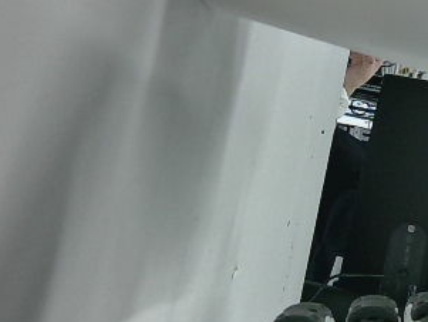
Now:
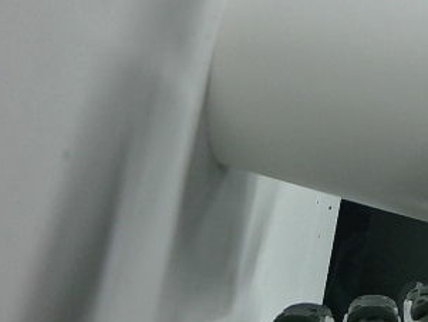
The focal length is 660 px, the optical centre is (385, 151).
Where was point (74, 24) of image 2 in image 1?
out of view
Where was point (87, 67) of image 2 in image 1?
out of view
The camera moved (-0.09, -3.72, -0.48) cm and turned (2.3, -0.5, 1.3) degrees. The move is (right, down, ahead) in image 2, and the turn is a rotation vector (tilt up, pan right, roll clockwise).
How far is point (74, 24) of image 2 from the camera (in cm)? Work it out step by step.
In image 1: out of view, so can't triangulate
Estimated depth ≈ 10.3 cm
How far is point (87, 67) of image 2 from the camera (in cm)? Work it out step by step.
In image 1: out of view, so can't triangulate
Estimated depth ≈ 10.9 cm
